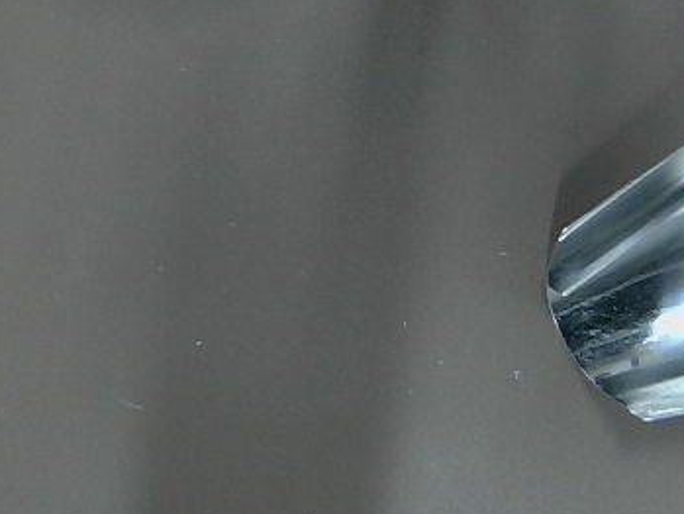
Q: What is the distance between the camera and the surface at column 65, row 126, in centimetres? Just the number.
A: 34.1
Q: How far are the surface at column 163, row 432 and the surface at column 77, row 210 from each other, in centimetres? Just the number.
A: 8.6
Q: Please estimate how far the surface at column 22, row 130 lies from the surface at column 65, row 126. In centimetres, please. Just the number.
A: 1.6
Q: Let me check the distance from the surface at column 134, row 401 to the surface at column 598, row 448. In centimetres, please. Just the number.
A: 16.7
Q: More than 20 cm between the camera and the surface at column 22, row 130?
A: Yes.
